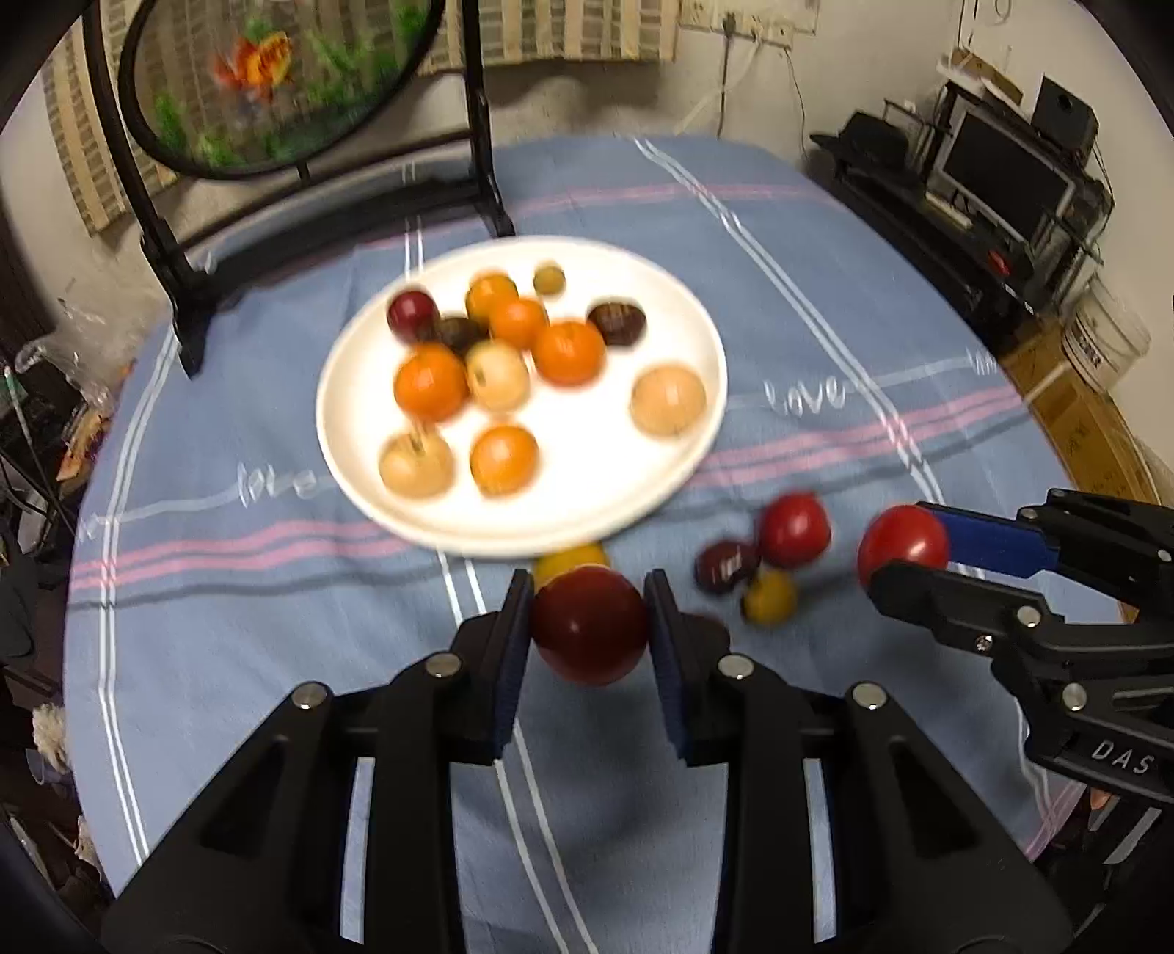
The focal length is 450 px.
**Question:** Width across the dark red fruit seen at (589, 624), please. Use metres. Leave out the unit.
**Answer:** 0.030

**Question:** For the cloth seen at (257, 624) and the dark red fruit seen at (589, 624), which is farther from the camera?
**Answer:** cloth

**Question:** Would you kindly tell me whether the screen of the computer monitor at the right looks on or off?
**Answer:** It looks off.

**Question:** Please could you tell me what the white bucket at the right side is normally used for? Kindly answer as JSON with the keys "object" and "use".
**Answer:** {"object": "bucket", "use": "holding or carrying liquids or other materials"}

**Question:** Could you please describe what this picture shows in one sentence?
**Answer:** Two black grippers each hold a round red fruit-like item above a table with a blue cloth, where a white plate holds various small fruits and a few more lie beside it.

